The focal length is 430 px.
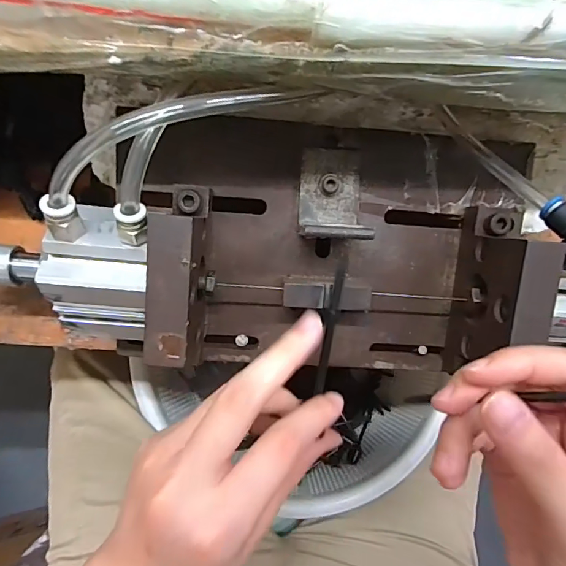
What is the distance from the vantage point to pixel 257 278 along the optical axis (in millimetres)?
268

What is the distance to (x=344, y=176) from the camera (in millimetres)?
258

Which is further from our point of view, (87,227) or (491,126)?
(491,126)

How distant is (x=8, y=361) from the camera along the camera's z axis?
3.175 feet

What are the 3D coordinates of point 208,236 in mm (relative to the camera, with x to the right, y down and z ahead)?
(-44, -27, 263)

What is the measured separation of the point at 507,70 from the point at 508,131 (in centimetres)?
10.8

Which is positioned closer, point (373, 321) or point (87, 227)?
point (87, 227)

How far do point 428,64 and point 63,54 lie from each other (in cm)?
14.5

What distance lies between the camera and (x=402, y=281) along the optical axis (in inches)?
10.75

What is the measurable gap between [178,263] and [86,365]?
320 mm

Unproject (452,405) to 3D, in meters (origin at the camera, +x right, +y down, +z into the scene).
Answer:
(0.070, 0.051, 0.175)

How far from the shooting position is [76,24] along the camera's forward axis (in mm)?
172

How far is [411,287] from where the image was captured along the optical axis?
0.27 metres

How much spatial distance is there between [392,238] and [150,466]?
18.6 centimetres

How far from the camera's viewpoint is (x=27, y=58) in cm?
17.7

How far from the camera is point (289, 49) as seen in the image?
0.18m

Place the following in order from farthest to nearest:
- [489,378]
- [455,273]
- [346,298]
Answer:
1. [455,273]
2. [346,298]
3. [489,378]

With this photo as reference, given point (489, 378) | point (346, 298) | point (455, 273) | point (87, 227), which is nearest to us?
point (489, 378)

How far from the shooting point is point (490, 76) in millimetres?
187

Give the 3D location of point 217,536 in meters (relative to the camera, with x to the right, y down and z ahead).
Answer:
(-0.023, 0.092, 0.152)

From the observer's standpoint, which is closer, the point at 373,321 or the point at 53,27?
the point at 53,27

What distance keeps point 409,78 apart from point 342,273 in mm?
116

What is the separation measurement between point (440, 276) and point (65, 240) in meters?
0.21
